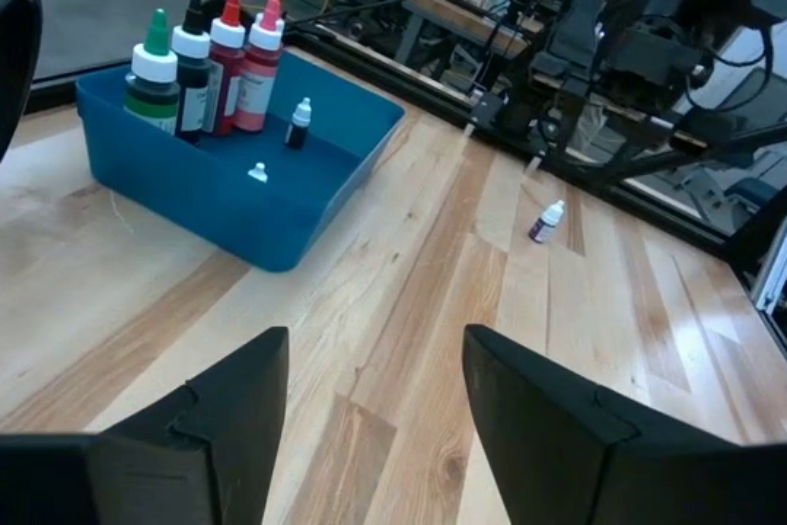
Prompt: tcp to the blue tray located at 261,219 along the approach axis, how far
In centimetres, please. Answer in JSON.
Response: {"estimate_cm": 19.7}

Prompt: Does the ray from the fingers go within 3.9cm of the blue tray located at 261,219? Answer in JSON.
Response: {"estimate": false}

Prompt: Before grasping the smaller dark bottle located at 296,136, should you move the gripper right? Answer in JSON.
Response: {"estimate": false}

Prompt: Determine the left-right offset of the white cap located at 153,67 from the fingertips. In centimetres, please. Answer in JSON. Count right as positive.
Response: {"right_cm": -12.8}

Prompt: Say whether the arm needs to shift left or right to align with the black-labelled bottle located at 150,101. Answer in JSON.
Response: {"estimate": "left"}

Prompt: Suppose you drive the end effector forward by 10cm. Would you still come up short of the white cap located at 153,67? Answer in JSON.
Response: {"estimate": true}

